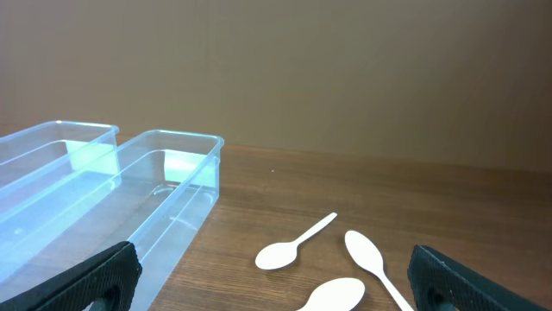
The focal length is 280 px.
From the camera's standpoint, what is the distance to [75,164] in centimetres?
36.7

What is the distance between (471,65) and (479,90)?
0.180ft

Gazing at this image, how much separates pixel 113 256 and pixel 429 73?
0.604m

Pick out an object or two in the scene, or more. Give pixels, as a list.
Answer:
- containers (164, 199)

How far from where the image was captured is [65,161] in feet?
1.159

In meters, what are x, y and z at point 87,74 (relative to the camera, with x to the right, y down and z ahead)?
(-0.415, -0.178, 0.619)

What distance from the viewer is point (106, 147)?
418 millimetres

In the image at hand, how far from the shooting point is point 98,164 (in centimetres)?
35.7

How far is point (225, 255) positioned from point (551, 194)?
60.0 centimetres

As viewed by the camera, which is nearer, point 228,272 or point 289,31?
point 228,272

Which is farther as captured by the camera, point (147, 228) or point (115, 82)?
point (115, 82)

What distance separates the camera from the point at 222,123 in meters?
0.633

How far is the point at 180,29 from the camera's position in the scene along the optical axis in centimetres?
55.4

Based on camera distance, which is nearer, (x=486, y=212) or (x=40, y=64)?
(x=486, y=212)

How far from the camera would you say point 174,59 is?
581 millimetres

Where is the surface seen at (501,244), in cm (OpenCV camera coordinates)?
(31.5, 12.5, 38.2)

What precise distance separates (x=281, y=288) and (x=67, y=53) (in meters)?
0.656

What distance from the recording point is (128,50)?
1.917 ft
